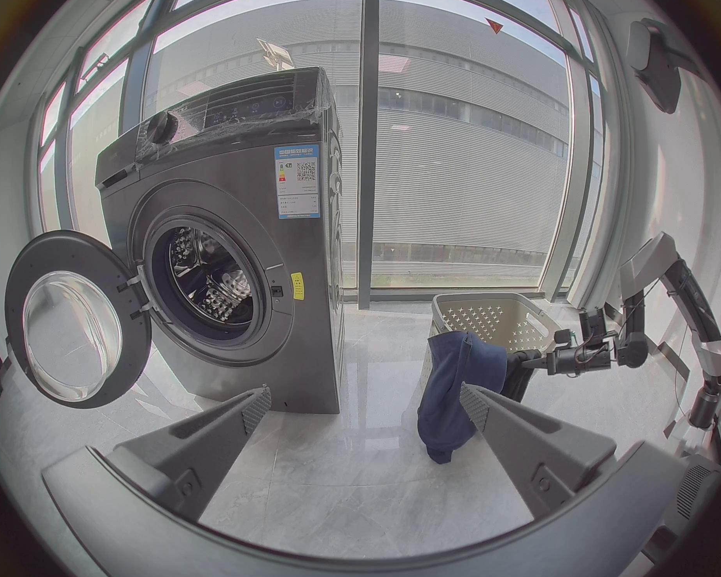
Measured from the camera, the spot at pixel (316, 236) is thirty-two centimetres away.
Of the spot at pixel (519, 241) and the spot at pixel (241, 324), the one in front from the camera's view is the spot at pixel (241, 324).
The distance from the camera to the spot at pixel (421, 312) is one hundred thirteen centimetres.
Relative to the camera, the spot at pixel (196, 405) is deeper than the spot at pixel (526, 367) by sixteen centimetres.
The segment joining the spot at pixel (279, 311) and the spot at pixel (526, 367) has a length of fifty-nine centimetres.
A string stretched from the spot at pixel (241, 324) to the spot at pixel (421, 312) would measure ninety-three centimetres.
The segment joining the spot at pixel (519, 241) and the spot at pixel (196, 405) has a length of one hundred ninety-nine centimetres.
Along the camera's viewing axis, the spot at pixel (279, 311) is thirty-nine centimetres out.
